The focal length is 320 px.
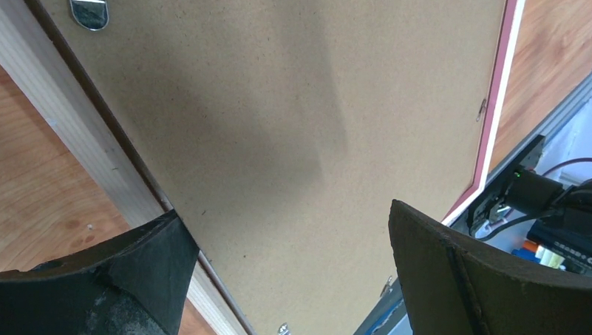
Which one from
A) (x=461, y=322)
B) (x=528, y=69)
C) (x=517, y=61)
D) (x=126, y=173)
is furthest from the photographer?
(x=528, y=69)

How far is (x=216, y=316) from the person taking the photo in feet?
0.617

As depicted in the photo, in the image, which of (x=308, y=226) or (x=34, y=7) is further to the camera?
(x=308, y=226)

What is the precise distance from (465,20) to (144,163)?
9.59 inches

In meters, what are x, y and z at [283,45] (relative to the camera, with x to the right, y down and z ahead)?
(-0.006, -0.055, 0.144)

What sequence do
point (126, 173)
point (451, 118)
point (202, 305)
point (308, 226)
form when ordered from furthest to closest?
1. point (451, 118)
2. point (308, 226)
3. point (202, 305)
4. point (126, 173)

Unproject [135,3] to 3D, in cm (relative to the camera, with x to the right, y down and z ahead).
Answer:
(-5.0, -5.1, 9.8)

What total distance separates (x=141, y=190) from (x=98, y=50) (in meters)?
0.057

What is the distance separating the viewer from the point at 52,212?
13.8 cm

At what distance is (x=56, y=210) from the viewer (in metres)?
0.138

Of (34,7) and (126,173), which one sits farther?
(126,173)

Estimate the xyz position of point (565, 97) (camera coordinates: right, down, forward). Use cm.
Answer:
(45.0, -11.6, 52.1)

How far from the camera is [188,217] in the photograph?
0.432 feet

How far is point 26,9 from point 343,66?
0.132 m

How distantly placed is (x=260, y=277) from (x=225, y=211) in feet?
0.193

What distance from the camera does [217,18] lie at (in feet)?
0.386

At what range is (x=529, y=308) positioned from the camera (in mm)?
60

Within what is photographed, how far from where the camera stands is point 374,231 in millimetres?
268

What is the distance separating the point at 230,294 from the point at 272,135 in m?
0.096

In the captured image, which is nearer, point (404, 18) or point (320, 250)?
point (404, 18)

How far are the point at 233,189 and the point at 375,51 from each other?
11.4cm

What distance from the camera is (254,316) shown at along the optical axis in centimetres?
20.5

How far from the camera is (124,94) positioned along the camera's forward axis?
0.109 metres
